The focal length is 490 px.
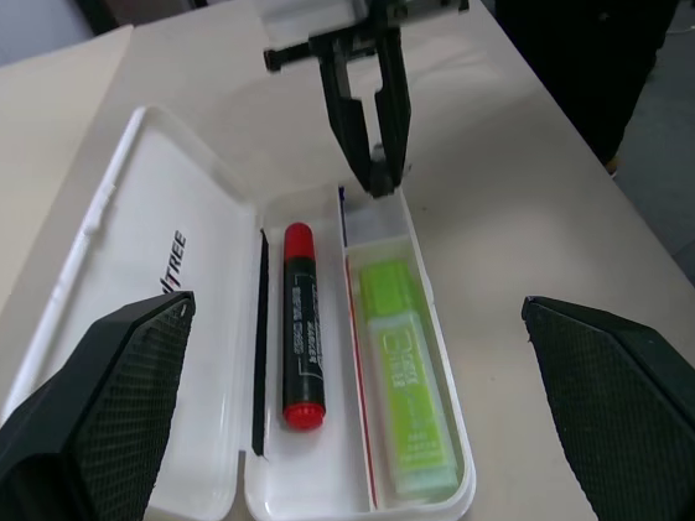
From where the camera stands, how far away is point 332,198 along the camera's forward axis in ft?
1.004

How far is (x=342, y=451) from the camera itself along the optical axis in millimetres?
198

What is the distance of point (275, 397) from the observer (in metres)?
0.222

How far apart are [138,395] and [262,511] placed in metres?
0.138

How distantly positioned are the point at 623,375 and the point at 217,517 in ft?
0.530

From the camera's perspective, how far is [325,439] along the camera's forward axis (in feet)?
0.667

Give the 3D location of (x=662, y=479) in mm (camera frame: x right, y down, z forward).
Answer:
(41, 28, 63)

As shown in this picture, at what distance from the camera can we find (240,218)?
0.286 meters

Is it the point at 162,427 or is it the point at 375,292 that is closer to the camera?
the point at 162,427

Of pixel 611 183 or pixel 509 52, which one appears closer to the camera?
pixel 611 183

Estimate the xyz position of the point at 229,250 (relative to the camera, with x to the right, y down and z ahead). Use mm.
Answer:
(-64, -5, 262)

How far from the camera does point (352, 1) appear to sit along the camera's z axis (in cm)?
19.4

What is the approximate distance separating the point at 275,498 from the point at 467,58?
0.365 m

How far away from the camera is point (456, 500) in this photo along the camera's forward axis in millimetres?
171

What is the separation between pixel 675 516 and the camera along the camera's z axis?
61mm

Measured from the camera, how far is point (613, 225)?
0.849 ft

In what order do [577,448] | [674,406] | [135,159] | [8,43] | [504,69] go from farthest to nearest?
1. [8,43]
2. [504,69]
3. [135,159]
4. [577,448]
5. [674,406]

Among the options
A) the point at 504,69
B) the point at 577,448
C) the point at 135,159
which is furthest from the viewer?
the point at 504,69

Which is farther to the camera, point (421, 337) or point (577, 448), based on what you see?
point (421, 337)

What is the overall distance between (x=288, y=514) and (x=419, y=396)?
0.230 ft

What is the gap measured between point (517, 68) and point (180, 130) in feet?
0.867

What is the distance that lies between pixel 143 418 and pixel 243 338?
0.557 feet

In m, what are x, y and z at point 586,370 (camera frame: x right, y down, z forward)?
(0.039, 0.018, 0.080)
